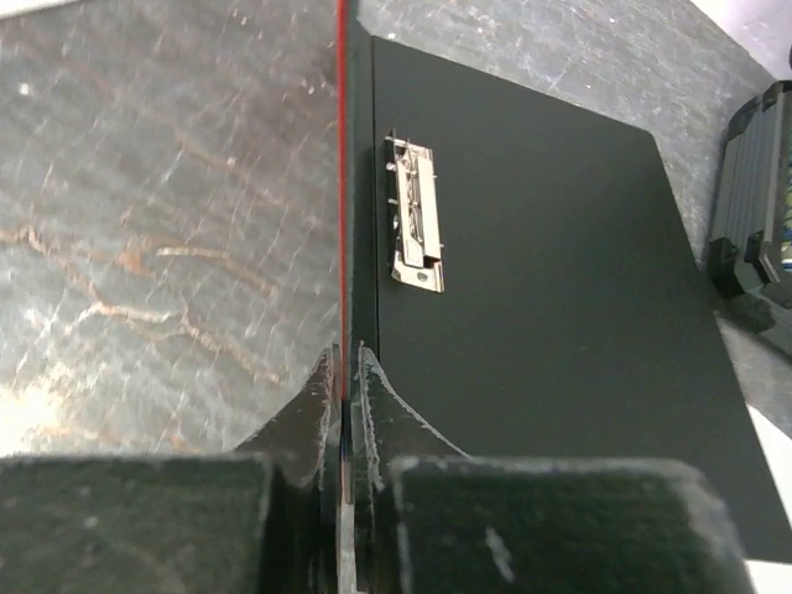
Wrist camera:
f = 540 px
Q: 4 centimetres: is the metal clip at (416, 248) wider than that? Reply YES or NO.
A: NO
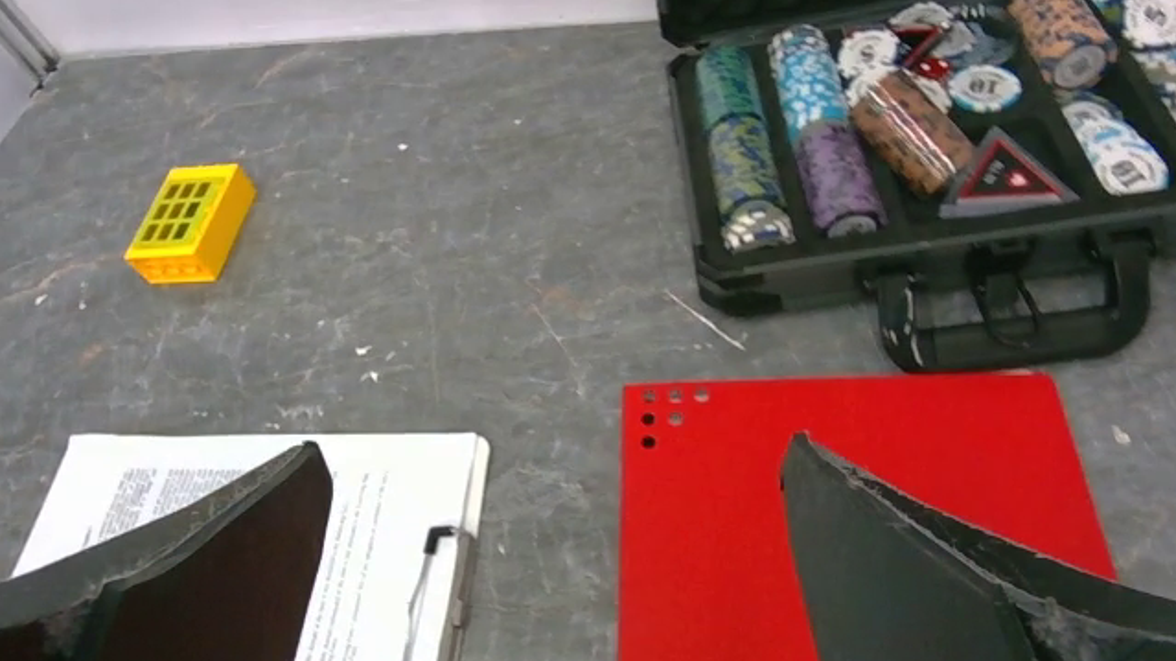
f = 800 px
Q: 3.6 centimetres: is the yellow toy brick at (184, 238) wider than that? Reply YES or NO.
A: YES
